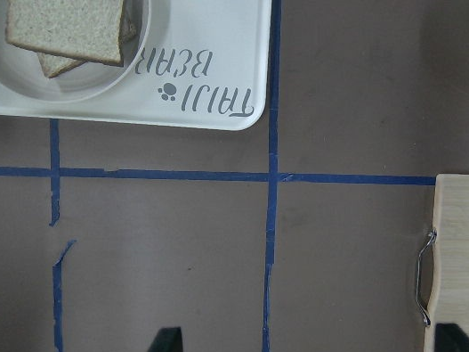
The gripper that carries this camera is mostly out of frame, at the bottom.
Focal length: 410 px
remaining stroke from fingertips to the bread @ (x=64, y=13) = 25.9 cm
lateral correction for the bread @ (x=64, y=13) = Left
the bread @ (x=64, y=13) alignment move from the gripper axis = Left: 21.8 cm, then up: 20.2 cm
